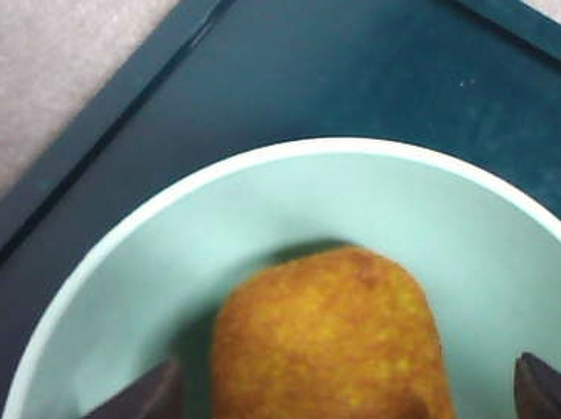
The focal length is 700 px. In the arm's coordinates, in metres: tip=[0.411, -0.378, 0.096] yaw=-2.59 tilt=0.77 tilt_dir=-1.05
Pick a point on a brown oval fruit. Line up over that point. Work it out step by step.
Brown oval fruit: at (332, 418)
Spot straight below the gripper: (354, 389)
Error right in the image ≈ -0.004 m
Error up in the image ≈ -0.005 m
Image right, in the arm's axes = (cos(yaw), sin(yaw)) = (cos(-2.59), sin(-2.59)) = (-0.852, -0.524)
Image up, in the arm's axes = (-sin(yaw), cos(yaw)) = (0.524, -0.852)
Move = error right × image right + error up × image up = -0.004 × (-0.852, -0.524) + (-0.005) × (0.524, -0.852) = (0.001, 0.006) m
Goal = tip + move = (0.411, -0.378) + (0.001, 0.006) = (0.412, -0.372) m
Length of the move = √(0.001² + 0.006²) = 0.006 m
Lined up already (within 0.02 m)? 0.006 < 0.02, so yes
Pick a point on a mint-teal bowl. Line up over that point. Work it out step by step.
Mint-teal bowl: at (523, 257)
Spot straight below the gripper: (354, 389)
Error right in the image ≈ 0.036 m
Error up in the image ≈ 0.028 m
Image right, in the arm's axes = (cos(yaw), sin(yaw)) = (cos(-2.59), sin(-2.59)) = (-0.852, -0.524)
Image up, in the arm's axes = (-sin(yaw), cos(yaw)) = (0.524, -0.852)
Move = error right × image right + error up × image up = 0.036 × (-0.852, -0.524) + 0.028 × (0.524, -0.852) = (-0.016, -0.043) m
Goal = tip + move = (0.411, -0.378) + (-0.016, -0.043) = (0.395, -0.421) m
Length of the move = √((-0.016)² + (-0.043)²) = 0.046 m
Lined up already (within 0.02 m)? 0.046 ≥ 0.02, so no
